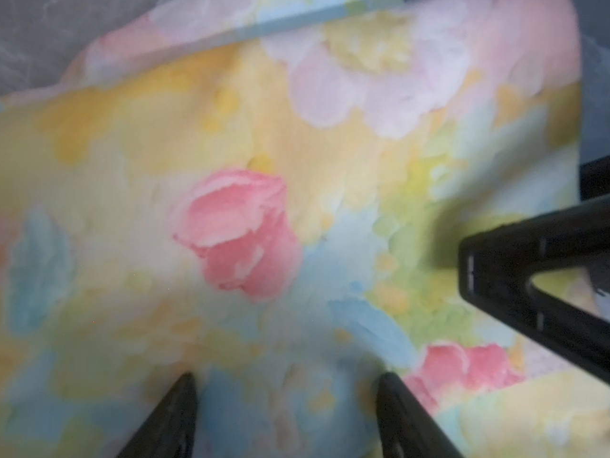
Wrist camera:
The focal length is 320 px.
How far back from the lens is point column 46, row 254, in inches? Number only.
3
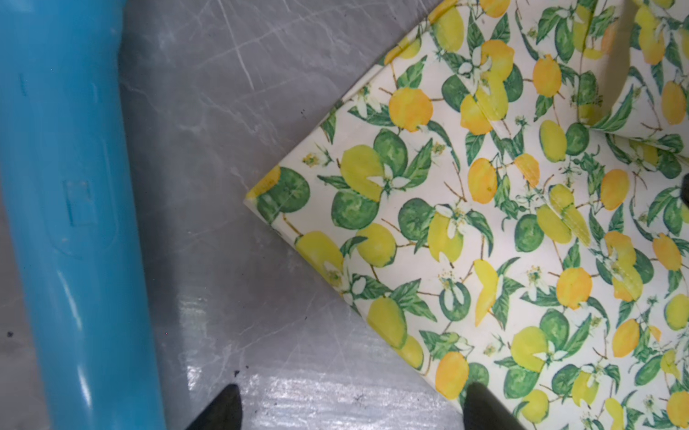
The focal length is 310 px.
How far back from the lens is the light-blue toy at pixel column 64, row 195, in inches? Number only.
4
